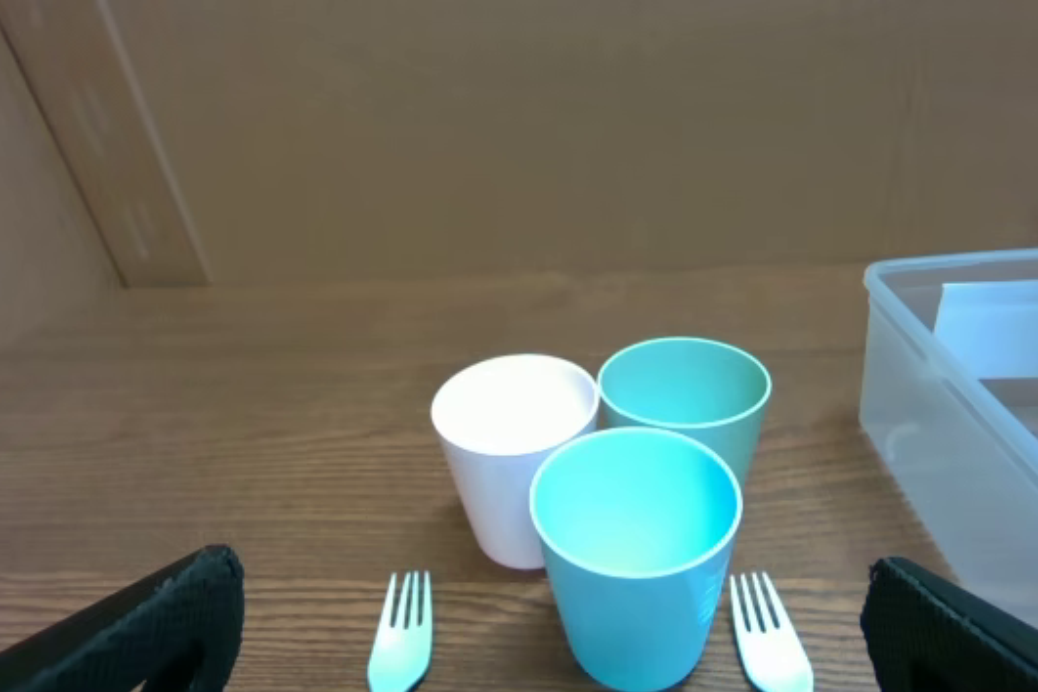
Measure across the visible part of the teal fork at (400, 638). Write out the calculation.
Physical size ≈ 2.5 cm
Edges: (378, 632), (431, 646)
Size in pixels = sqrt((431 - 378)^2 + (646 - 632)^2) = 55 px
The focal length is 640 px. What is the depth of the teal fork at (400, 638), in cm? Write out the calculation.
Distance from the camera = focal length * physical size / size in pixels = 640 * 2.5 / 55 = 29.1 cm
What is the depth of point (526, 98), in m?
0.541
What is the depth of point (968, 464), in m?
0.260
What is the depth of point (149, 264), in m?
0.651
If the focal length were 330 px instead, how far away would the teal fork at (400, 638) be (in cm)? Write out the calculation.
Distance from the camera = focal length * physical size / size in pixels = 330 * 2.5 / 55 = 15.0 cm
